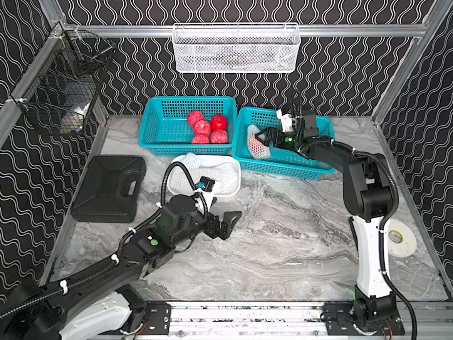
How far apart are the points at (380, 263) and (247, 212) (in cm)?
41.6
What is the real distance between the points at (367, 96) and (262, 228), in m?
0.712
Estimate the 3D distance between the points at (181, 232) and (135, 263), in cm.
13.5
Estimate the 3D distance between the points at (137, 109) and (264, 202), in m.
0.682
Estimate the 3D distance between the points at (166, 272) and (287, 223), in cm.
40.3
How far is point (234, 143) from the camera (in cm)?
100.0
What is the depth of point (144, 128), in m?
1.056
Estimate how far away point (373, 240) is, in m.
0.633
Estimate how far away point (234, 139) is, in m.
1.010
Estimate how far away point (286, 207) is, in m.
0.970
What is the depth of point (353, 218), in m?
0.648
